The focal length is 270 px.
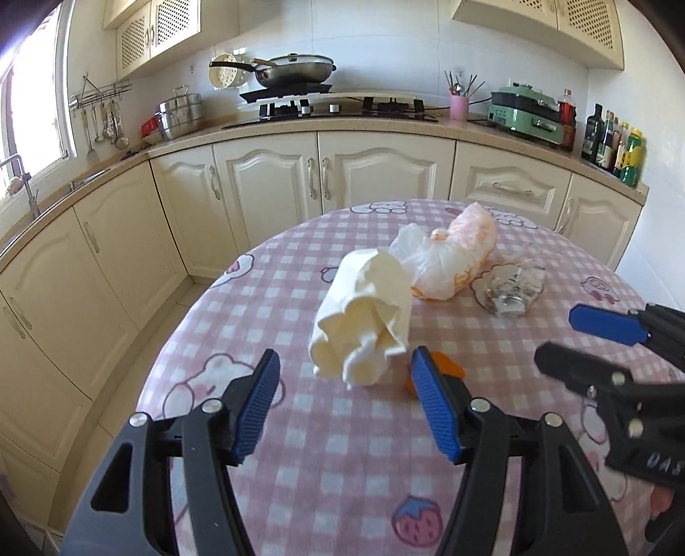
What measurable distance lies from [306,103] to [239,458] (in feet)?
3.411

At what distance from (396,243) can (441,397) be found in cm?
14.5

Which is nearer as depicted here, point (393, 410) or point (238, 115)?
point (393, 410)

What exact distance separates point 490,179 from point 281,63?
2.767 ft

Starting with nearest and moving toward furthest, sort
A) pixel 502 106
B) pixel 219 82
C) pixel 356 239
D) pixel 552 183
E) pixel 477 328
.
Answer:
pixel 477 328, pixel 356 239, pixel 552 183, pixel 502 106, pixel 219 82

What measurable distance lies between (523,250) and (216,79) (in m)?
1.641

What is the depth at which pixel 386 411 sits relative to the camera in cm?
14.3

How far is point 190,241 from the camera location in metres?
1.138

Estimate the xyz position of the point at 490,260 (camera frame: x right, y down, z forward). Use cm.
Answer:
(15.9, -1.9, 25.6)

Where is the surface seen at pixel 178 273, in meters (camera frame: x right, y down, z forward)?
(-0.864, -0.027, 1.217)

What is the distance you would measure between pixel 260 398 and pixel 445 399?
2.64 inches

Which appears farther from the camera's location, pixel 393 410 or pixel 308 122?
pixel 308 122

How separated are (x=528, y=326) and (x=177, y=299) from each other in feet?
4.828

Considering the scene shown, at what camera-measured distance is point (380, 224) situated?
315 millimetres

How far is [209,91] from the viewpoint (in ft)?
3.683

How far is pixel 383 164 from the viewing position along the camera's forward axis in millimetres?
731

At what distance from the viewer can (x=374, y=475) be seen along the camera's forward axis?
113mm

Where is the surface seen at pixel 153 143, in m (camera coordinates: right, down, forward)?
(-1.159, -0.838, 1.180)

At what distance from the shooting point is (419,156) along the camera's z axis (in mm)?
685

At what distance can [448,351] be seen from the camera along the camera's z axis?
175 mm

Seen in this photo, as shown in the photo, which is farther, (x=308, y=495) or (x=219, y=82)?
(x=219, y=82)

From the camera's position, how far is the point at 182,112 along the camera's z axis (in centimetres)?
102.1

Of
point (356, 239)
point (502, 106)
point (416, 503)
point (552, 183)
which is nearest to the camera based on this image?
point (416, 503)
